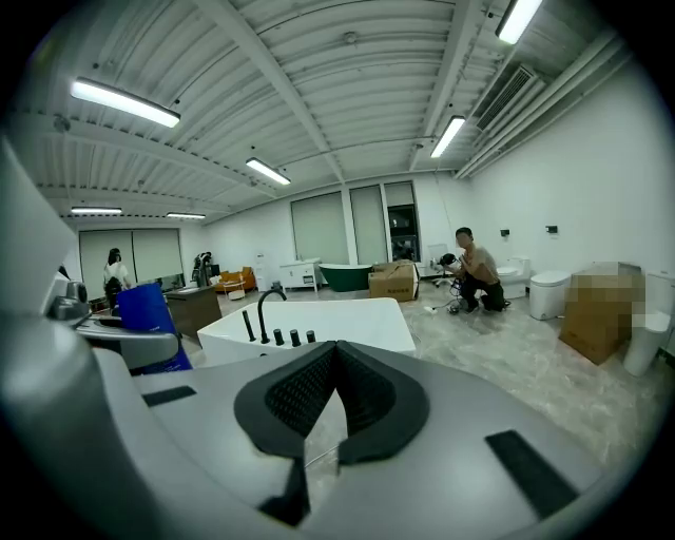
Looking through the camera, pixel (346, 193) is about 3.93m away.
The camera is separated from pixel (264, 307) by 1.53m.
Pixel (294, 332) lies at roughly 0.76m from the camera.
